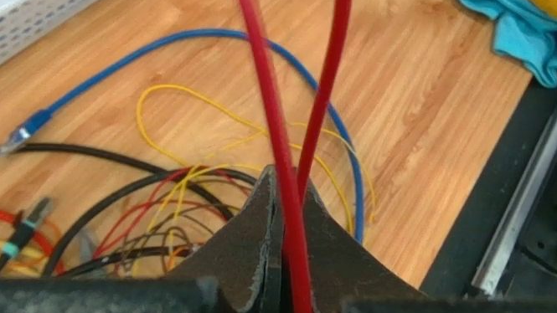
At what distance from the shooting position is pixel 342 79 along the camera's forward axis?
0.47 meters

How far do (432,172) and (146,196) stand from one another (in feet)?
0.75

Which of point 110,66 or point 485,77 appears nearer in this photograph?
point 110,66

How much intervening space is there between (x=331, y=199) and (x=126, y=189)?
15.3 centimetres

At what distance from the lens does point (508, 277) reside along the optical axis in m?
0.42

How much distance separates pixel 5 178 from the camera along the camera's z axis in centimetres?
38.0

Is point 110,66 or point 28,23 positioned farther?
point 110,66

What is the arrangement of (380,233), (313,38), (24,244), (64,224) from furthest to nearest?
(313,38), (380,233), (64,224), (24,244)

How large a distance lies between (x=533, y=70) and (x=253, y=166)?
0.30m

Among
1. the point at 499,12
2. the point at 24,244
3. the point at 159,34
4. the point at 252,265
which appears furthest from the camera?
the point at 499,12

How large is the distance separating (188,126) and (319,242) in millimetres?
343

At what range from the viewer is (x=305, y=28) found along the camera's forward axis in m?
0.49

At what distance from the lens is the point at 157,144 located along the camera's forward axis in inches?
16.30

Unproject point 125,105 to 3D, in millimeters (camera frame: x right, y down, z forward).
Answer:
(-119, -40, 422)

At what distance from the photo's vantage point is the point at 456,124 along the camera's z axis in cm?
47.8

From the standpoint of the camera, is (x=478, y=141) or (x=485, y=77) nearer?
(x=478, y=141)

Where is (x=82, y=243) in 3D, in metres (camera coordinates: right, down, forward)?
(-0.130, 0.057, 0.367)

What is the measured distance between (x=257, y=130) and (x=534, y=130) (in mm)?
263

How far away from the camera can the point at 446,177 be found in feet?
1.49

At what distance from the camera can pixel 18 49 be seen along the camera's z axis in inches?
16.10

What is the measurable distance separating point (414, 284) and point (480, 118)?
172 mm

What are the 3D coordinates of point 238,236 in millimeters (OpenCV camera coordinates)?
(-7, 14, 96)

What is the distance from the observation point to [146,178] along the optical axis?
38.6 cm
